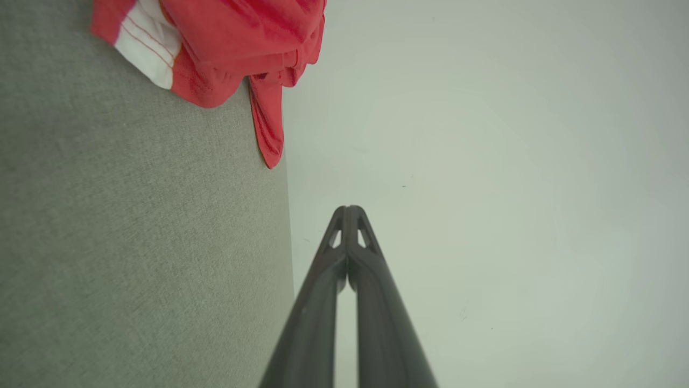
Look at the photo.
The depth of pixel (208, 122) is 7.3 in.
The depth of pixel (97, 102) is 4.2 in.
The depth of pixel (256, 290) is 11.8 in.
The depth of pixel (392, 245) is 27.2 in.
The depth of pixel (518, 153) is 22.2 in.
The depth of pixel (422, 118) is 21.8 in.
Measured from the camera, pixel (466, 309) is 29.5 in away.
